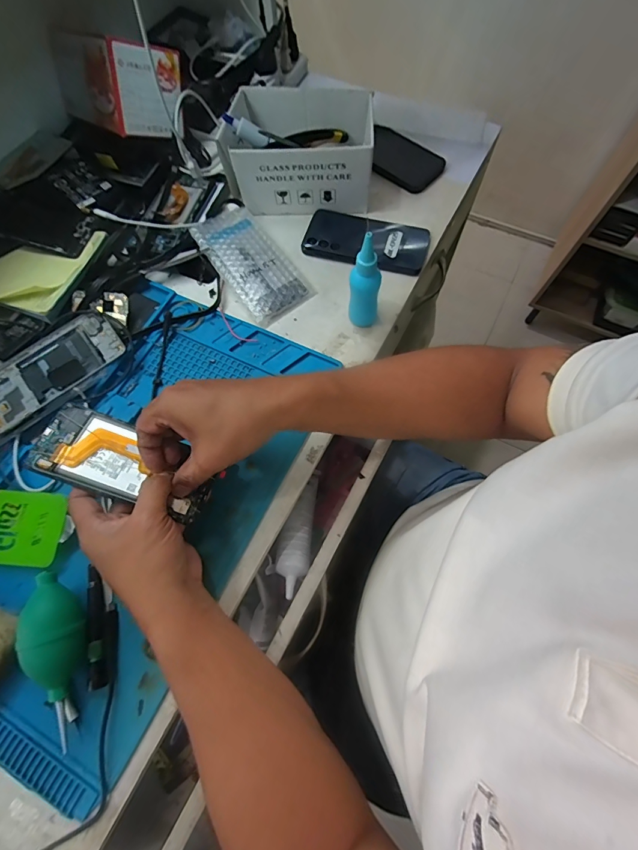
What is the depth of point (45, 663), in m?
0.30
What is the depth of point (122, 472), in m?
0.35
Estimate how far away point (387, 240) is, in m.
0.50
